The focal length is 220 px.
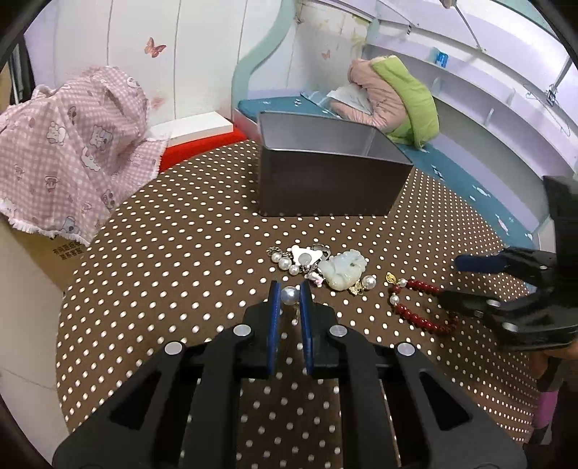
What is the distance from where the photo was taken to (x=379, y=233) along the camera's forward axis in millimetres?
210

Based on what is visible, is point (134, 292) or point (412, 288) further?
point (412, 288)

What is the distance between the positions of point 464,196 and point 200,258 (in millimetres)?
1303

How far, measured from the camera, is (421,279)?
0.178 meters

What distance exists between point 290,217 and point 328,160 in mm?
66

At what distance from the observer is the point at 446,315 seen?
0.153 metres

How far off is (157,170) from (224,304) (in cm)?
102.4

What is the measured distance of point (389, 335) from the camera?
0.458 feet

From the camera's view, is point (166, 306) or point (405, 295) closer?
point (166, 306)

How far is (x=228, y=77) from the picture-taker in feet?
3.637

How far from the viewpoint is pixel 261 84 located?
125.0 centimetres

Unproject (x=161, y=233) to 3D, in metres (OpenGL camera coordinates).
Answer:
(-0.112, -0.001, -0.172)

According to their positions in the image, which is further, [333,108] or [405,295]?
[333,108]

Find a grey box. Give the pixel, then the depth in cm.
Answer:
(324, 180), 18.2 cm

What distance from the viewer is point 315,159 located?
0.164 meters

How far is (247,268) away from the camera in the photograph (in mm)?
164

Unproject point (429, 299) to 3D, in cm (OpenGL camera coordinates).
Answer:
(12.6, -6.1, -16.3)

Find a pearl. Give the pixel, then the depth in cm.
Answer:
[289,295], 12.9 cm

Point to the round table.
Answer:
[173,253]

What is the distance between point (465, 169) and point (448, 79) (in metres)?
0.682
